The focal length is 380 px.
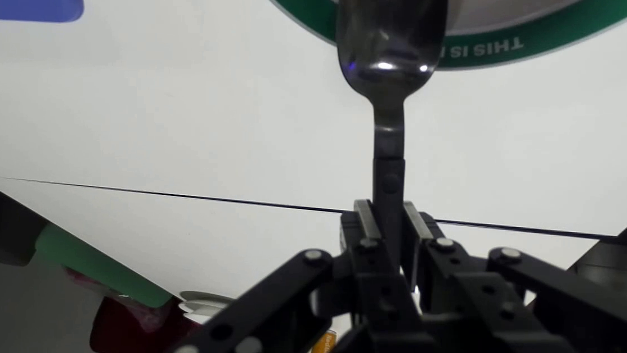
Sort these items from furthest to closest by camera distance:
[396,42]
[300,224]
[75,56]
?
1. [300,224]
2. [75,56]
3. [396,42]

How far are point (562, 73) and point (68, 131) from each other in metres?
0.40

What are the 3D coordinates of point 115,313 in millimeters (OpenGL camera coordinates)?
(-916, -633, -1762)

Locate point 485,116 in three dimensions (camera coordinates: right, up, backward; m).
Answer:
(0.109, 0.038, -0.244)

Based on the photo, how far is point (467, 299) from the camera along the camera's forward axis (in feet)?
0.31

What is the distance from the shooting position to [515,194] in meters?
0.31

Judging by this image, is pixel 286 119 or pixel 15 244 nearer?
pixel 286 119

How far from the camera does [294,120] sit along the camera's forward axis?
28.5 cm

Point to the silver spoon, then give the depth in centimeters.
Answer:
[390,80], 14.2 centimeters

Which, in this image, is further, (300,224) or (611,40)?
(300,224)

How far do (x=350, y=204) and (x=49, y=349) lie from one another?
2189 mm

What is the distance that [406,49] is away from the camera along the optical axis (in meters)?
0.14

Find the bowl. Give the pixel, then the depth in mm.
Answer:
[574, 29], 136 mm

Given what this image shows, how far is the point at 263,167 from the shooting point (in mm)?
351

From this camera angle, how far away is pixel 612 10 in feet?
0.42

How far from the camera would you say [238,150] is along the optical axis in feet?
1.10

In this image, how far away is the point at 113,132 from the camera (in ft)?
1.16

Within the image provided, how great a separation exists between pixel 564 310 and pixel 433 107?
0.16m

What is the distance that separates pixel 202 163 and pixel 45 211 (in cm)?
40.1
